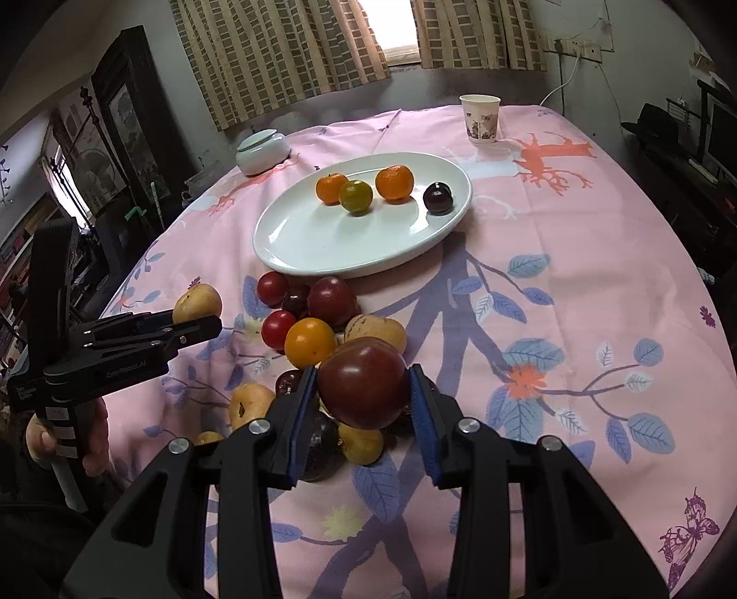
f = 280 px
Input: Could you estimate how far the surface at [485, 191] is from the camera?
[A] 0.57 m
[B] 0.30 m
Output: B
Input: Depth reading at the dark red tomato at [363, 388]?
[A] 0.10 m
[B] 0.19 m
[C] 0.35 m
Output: A
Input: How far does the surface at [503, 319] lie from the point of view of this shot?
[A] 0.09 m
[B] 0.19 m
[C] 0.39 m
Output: B
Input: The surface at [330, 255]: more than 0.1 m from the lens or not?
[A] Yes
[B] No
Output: A
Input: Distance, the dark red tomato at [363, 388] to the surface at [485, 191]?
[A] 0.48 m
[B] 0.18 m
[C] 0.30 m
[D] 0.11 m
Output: C
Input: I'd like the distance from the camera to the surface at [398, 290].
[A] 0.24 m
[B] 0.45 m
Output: A
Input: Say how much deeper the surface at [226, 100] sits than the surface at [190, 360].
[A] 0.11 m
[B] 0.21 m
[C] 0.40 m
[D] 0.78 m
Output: D
